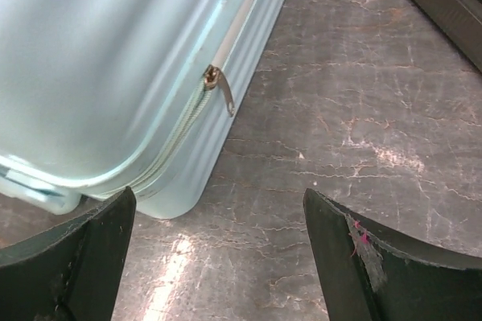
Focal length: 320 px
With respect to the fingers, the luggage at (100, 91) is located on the left.
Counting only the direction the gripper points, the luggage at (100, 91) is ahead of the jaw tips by 1.0in.
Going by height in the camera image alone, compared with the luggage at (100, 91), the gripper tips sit lower.
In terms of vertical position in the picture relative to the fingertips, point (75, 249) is further down.
